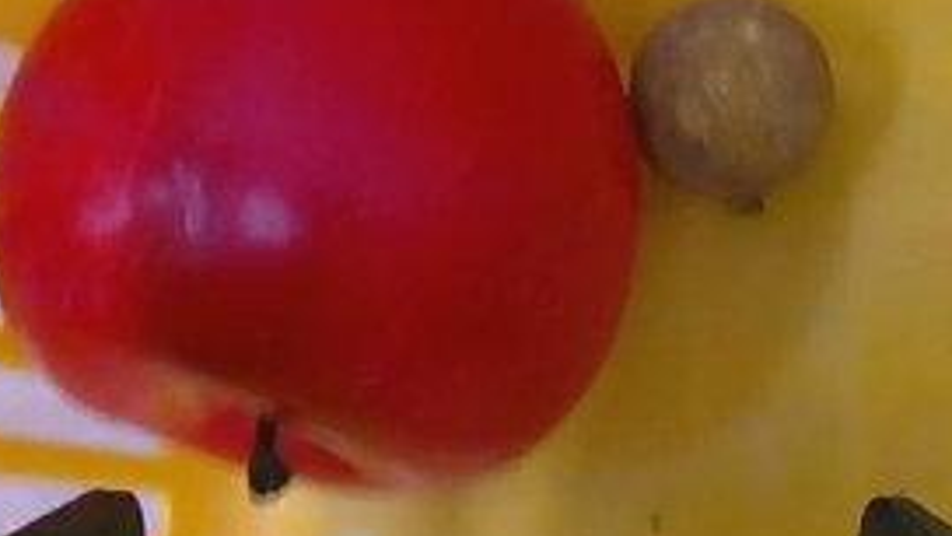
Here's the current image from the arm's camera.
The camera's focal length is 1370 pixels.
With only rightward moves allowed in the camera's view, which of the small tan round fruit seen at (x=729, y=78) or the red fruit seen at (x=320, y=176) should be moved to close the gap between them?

The red fruit.

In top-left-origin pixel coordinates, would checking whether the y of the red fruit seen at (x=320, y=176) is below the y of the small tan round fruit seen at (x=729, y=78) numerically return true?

No.

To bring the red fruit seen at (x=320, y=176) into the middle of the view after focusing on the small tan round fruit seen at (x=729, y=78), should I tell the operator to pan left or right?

Left.

